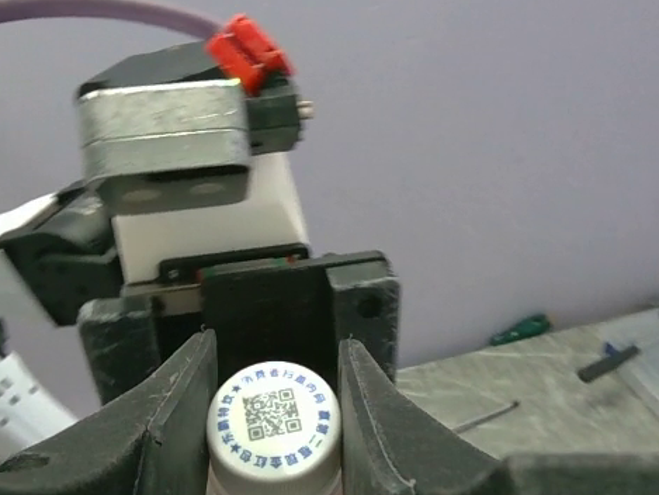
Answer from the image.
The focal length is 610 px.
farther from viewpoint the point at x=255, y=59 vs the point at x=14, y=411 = point at x=14, y=411
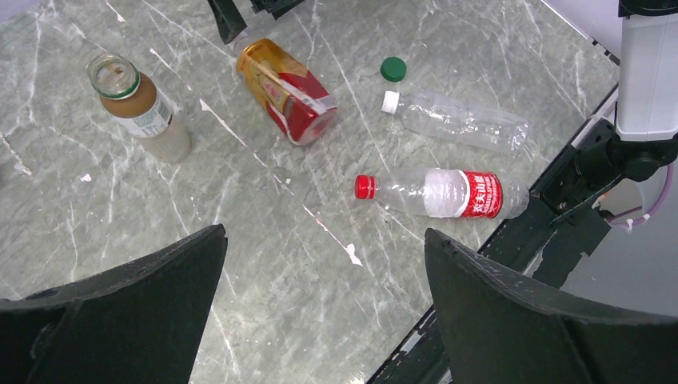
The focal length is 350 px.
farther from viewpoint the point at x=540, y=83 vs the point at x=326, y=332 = point at x=540, y=83
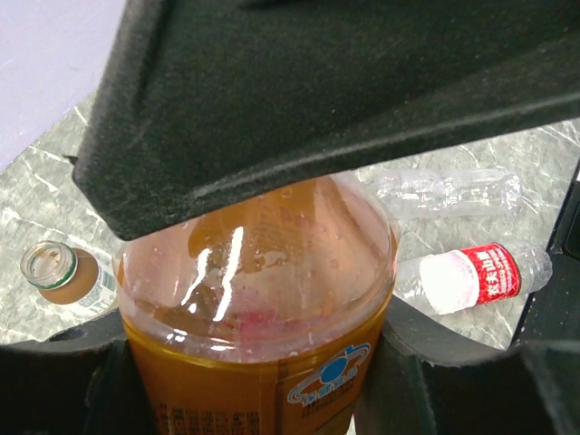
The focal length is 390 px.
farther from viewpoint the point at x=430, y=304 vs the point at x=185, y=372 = point at x=430, y=304
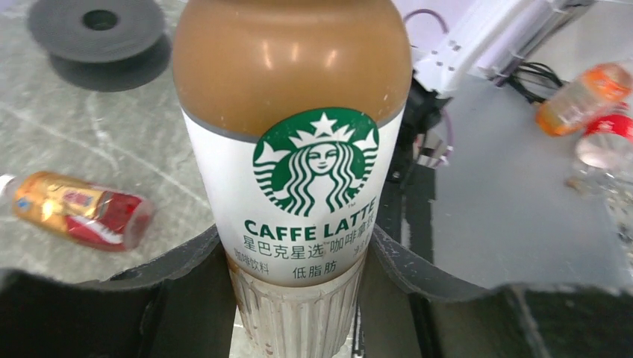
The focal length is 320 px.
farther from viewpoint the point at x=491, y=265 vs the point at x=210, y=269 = point at x=491, y=265
